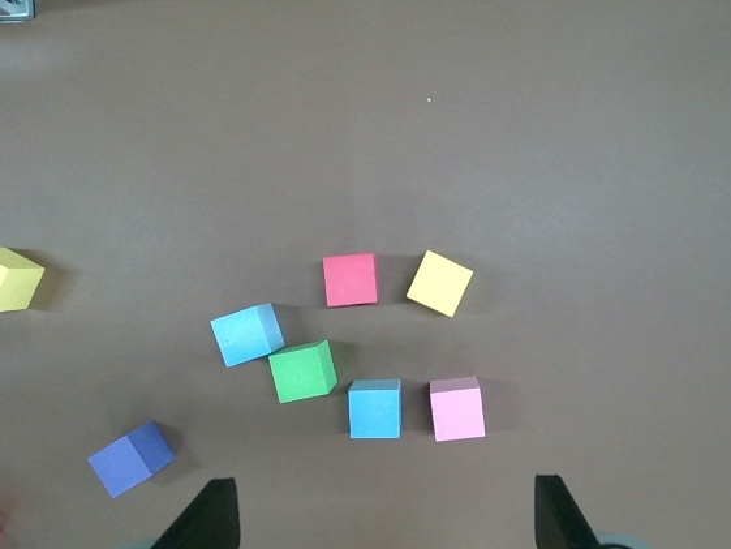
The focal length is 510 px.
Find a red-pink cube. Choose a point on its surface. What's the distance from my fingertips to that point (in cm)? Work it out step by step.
Where the fingertips would meet: at (387, 485), depth ≈ 16.4 cm
Red-pink cube: at (348, 273), depth ≈ 60.2 cm
Ahead = object depth - fingertip depth = 60.2 - 16.4 = 43.8 cm
Right of the fingertips ≈ -7.5 cm
Down from the fingertips ≈ -9.4 cm
Total distance = √(ahead² + right² + down²) = √(43.8² + (-7.5)² + (-9.4)²) = 45.4 cm
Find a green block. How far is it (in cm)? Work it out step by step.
Pixel: (302, 368)
Edges: (274, 378), (332, 365)
Span in the image = √((332 - 274)² + (378 - 365)²) = 59 px
Physical span ≈ 7.2 cm
Distance = focal length · physical span / span in the image = 510 · 7.2 / 59 = 62.2 cm
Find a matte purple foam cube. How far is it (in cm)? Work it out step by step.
Pixel: (456, 398)
Edges: (454, 380), (460, 438)
Span in the image = √((460 - 454)² + (438 - 380)²) = 58 px
Physical span ≈ 7.2 cm
Distance = focal length · physical span / span in the image = 510 · 7.2 / 58 = 63.3 cm
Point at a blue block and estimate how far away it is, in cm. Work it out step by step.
Pixel: (248, 335)
Edges: (217, 345), (278, 324)
Span in the image = √((278 - 217)² + (345 - 324)²) = 65 px
Physical span ≈ 7.6 cm
Distance = focal length · physical span / span in the image = 510 · 7.6 / 65 = 59.6 cm
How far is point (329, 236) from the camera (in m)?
0.657
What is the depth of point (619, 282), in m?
0.645
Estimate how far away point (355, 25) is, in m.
0.632
